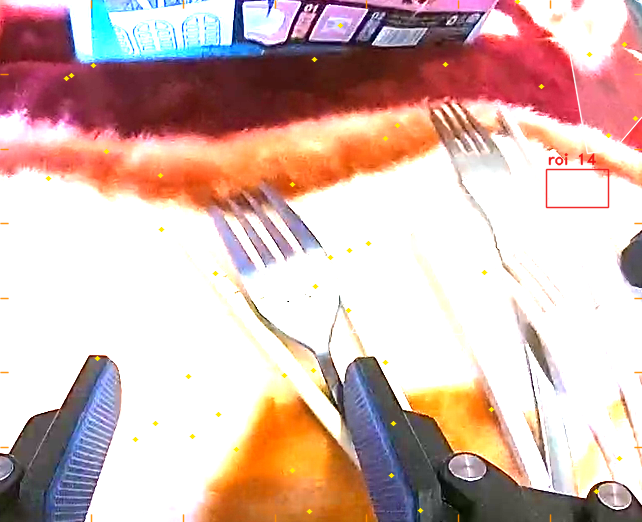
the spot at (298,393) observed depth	13.2cm
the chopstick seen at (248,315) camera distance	13.6cm
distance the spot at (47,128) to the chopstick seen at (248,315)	8.8cm
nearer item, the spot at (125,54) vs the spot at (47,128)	the spot at (47,128)
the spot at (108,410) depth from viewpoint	10.6cm
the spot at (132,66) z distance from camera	16.4cm
